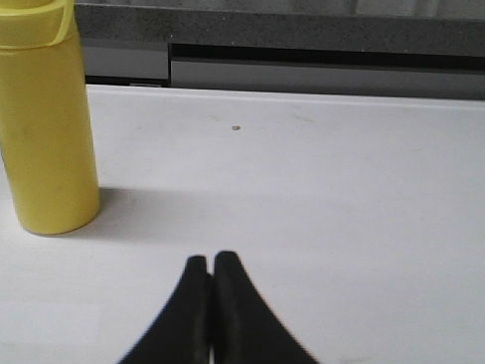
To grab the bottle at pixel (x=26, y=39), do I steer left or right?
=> left
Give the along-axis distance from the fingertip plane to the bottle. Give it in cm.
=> 18.7 centimetres
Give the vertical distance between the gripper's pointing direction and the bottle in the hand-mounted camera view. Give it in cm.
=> up: 3.6 centimetres
